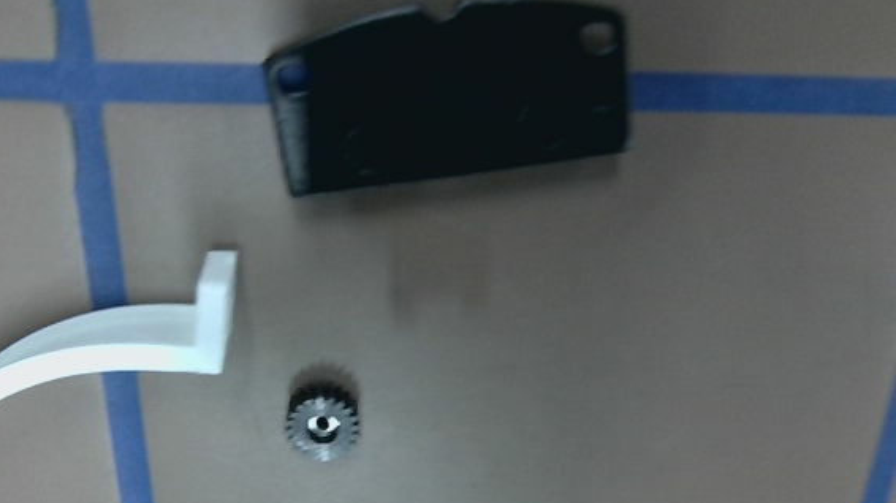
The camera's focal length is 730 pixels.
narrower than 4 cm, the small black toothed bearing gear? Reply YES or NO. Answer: YES
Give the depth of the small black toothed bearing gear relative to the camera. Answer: About 20.7 cm
